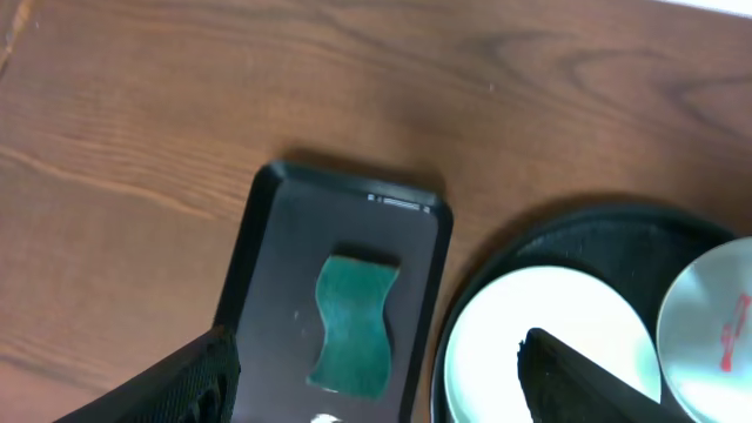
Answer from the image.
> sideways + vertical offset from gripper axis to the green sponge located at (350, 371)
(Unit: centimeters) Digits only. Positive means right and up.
[-2.4, -20.1]
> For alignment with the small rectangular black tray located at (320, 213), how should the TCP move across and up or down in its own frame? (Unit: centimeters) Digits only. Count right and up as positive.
[-5.9, -10.0]
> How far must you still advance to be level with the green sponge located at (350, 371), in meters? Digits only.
0.167
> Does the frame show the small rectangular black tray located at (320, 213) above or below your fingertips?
above
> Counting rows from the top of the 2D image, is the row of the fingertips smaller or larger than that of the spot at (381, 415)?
smaller
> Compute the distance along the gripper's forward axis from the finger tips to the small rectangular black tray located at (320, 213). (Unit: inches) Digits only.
10.9
